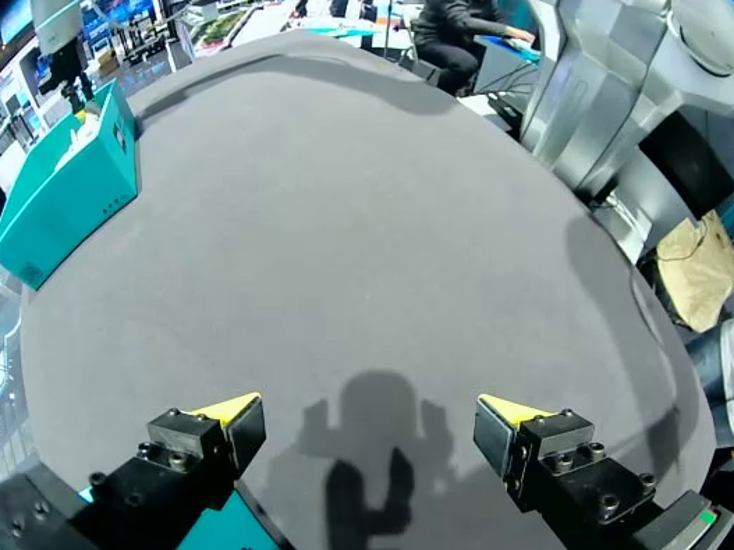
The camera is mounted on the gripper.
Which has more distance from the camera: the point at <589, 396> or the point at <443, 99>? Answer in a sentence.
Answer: Comparing the point at <589, 396> and the point at <443, 99>, the more distant object is the point at <443, 99>.
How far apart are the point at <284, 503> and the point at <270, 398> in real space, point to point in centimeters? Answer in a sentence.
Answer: The point at <284, 503> and the point at <270, 398> sit about 10.2 centimeters from each other.
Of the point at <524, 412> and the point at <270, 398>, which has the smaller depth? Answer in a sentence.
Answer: In the depth comparison of the point at <524, 412> and the point at <270, 398>, the closer one is the point at <524, 412>.
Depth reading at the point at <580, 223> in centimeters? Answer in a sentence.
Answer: From where the picture was taken, the point at <580, 223> is about 36.7 centimeters away.
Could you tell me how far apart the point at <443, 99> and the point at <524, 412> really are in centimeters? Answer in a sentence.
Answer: The point at <443, 99> and the point at <524, 412> sit about 58.3 centimeters from each other.
